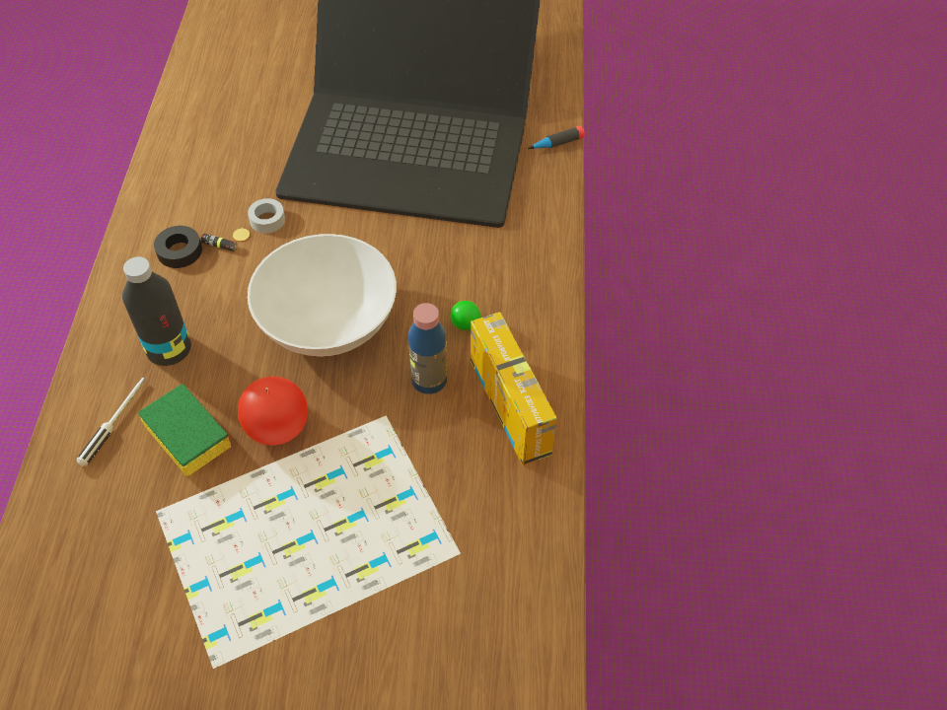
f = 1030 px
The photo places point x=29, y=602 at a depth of 115 centimetres.
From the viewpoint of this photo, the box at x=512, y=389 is 121 centimetres away.
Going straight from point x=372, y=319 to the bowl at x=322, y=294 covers 9 centimetres.
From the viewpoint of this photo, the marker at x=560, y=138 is 157 centimetres away.
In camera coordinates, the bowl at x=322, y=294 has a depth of 140 centimetres.
